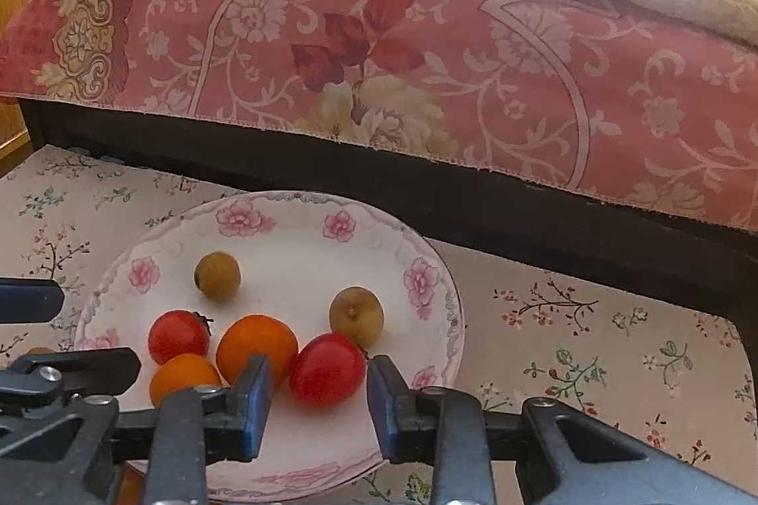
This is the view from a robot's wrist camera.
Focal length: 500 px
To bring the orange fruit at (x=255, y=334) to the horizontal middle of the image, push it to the right.
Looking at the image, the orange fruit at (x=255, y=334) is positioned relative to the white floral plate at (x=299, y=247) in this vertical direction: down.
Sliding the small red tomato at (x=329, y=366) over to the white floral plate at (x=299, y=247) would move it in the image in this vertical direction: up.
